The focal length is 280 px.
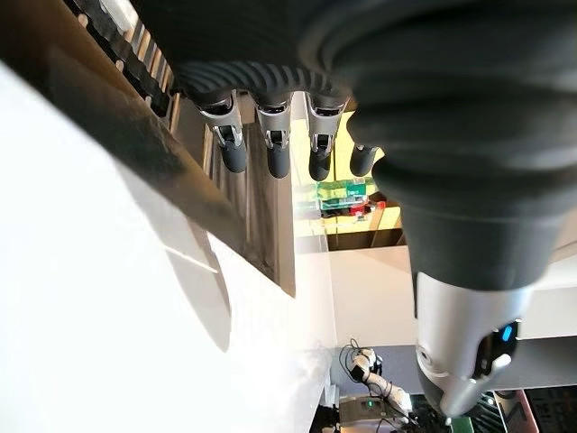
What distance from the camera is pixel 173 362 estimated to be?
80 mm

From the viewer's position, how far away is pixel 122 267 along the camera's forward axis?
0.228 feet

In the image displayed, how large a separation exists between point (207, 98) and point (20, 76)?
5.7 cm

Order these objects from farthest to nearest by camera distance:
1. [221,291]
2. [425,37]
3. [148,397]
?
[221,291] > [148,397] > [425,37]

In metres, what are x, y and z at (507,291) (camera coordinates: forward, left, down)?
(0.064, -0.048, 0.014)

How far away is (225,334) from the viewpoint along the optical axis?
0.387 ft

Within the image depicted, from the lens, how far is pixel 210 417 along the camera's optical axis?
0.318ft

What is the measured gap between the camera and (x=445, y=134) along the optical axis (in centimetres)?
5.2

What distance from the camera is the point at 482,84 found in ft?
0.151

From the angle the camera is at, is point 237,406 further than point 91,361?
Yes

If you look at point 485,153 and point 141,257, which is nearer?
point 485,153

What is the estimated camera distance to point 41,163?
1.92 inches

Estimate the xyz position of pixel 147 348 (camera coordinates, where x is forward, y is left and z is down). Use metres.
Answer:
(0.072, 0.037, 0.030)

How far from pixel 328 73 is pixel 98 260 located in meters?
0.068

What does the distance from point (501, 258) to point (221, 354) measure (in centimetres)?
9.8

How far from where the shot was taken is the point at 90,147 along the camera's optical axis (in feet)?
0.201

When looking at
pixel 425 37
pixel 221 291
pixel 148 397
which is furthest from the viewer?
pixel 221 291

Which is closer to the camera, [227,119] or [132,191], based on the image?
[132,191]

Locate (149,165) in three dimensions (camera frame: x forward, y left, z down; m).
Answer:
(0.083, 0.043, -0.020)

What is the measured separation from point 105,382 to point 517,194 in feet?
0.282

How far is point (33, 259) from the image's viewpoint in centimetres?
4.5

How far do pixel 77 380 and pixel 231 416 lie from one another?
0.080 m

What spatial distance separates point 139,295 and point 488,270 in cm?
8.4
